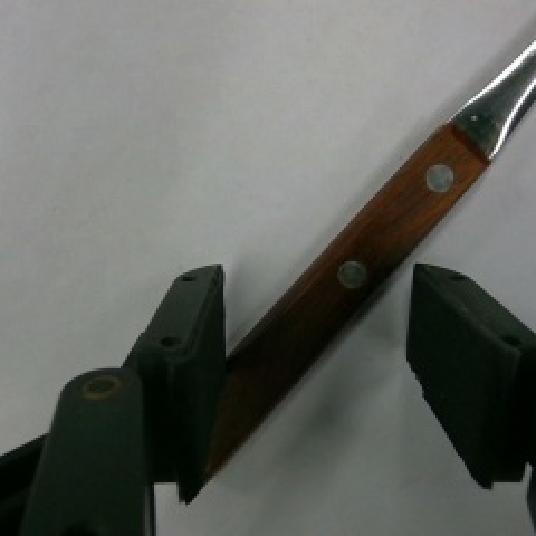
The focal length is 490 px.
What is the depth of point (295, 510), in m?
0.12
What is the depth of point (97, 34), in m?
0.11
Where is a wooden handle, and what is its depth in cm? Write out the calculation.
Position in the image: (273, 356)
Opposite edges: (304, 274), (350, 315)
Size in pixels = √((350 − 304)² + (315 − 274)²) = 62 px
Actual size ≈ 1.4 cm
Distance from the camera = focal length × actual size ÷ size in pixels = 490 × 1.4 ÷ 62 = 11.1 cm
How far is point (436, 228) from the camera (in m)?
0.11
